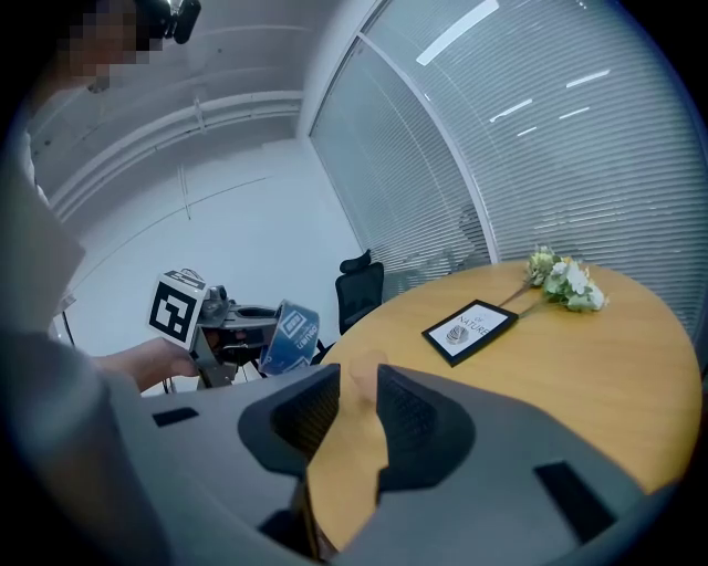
- pixel x=386, y=213 compared to pixel x=430, y=284, nearer: pixel x=430, y=284
- pixel x=471, y=312 z distance from camera: 40.5cm
- closer to viewer pixel x=351, y=202 vs pixel x=447, y=282: pixel x=447, y=282
- estimated depth of pixel x=385, y=305: 78.8cm
- direct distance pixel x=263, y=270–pixel x=386, y=213: 109.8cm
- pixel x=263, y=270 depth from viewpoint: 132.2cm
- Euclidean distance pixel x=351, y=202 to pixel x=385, y=305: 98.9cm
